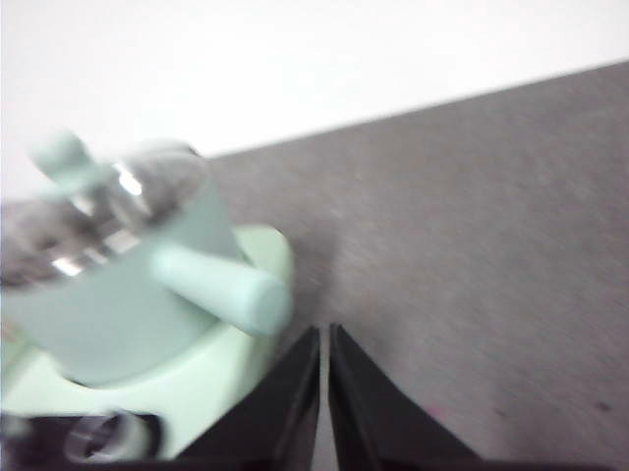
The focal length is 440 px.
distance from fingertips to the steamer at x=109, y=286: 7 inches
